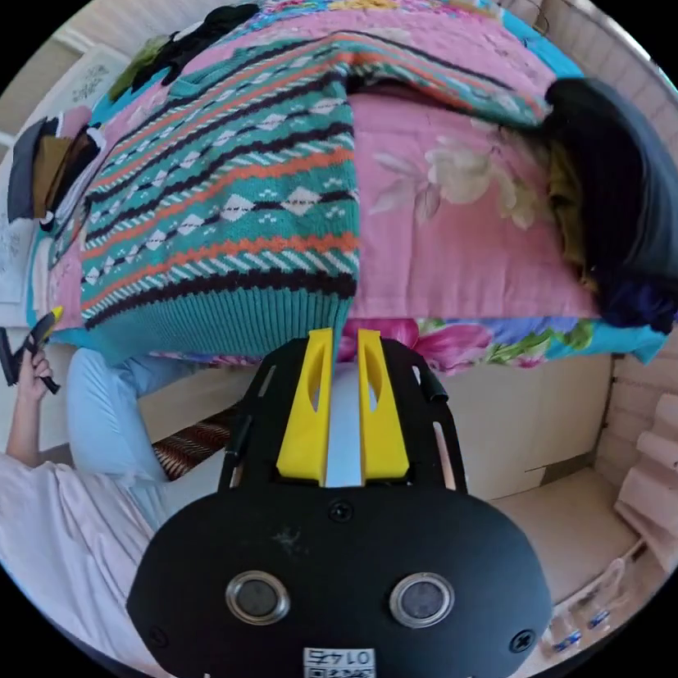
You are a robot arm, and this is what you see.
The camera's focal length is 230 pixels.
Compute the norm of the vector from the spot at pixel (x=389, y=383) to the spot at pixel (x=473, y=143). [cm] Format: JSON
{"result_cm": 29.8}
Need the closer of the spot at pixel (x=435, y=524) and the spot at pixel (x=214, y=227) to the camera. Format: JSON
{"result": "spot at pixel (x=435, y=524)"}
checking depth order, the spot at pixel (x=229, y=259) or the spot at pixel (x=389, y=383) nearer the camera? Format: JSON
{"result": "spot at pixel (x=389, y=383)"}
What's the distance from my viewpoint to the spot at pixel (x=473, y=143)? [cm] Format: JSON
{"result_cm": 17.9}
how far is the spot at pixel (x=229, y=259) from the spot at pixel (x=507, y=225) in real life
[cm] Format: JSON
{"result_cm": 29.6}
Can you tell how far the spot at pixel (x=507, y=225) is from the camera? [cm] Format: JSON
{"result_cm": 18.3}
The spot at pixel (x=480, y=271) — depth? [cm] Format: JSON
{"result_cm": 19.8}
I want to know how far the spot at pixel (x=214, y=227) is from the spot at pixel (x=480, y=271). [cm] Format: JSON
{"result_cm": 28.9}
